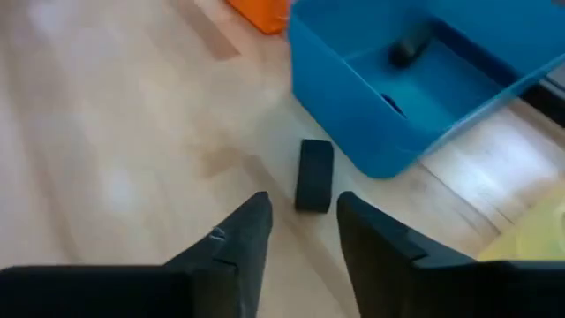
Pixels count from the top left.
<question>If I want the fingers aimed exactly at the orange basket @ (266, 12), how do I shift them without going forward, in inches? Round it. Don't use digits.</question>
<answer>Left: one inch, then up: three inches.</answer>
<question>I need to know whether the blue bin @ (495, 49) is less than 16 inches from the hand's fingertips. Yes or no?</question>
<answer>Yes.</answer>
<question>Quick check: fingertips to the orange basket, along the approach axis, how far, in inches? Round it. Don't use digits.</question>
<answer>Seven inches.</answer>
